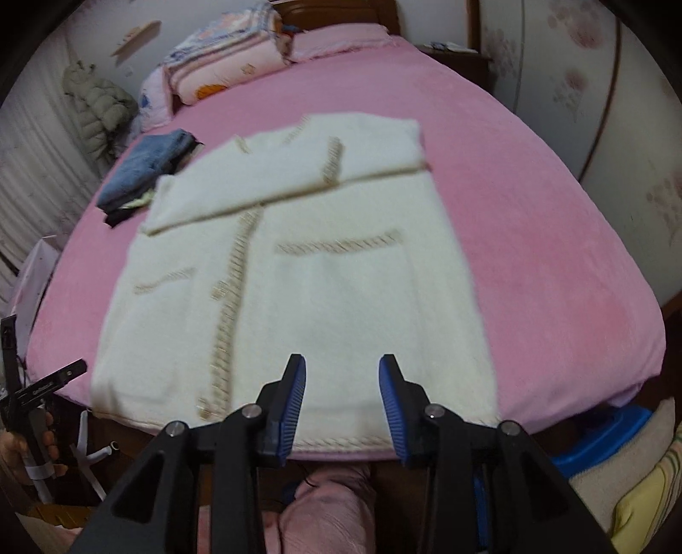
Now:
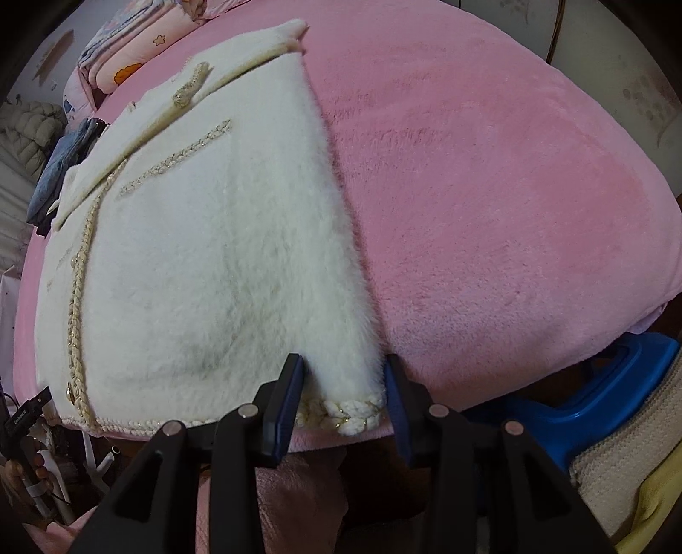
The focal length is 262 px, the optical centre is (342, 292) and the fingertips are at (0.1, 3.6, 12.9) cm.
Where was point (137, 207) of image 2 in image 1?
[319, 275]
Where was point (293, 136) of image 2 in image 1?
[452, 267]
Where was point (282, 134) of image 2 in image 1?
[445, 263]
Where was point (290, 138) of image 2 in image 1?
[451, 268]
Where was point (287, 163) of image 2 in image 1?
[453, 288]
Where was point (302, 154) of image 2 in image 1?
[462, 287]
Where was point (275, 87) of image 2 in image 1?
[427, 210]
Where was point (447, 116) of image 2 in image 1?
[531, 272]
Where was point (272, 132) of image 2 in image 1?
[437, 258]
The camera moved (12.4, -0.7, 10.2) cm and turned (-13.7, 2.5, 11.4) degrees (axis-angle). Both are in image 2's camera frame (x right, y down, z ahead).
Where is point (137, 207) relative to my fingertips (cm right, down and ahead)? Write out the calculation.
Same point in image 1: (319, 275)
Lens distortion: too large to triangulate
Estimated depth: about 17.1 cm
Right of the camera: about -18.2 cm
Down from the camera: about -7.6 cm
From the fingertips = (right, down, depth) - fingertips = (-18.2, -7.6, 17.1) - (0.1, 3.6, 12.9) = (-18.3, -11.2, 4.2) cm
If I closed now, would that point be between the fingertips? no
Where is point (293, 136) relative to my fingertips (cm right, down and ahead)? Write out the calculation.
Same point in image 1: (452, 267)
Lens distortion: too large to triangulate
Estimated depth: about 14.3 cm
Right of the camera: about -3.1 cm
Down from the camera: about -10.0 cm
From the fingertips = (right, down, depth) - fingertips = (-3.1, -10.0, 14.3) - (0.1, 3.6, 12.9) = (-3.2, -13.6, 1.4) cm
If I closed now, would that point be between the fingertips? no
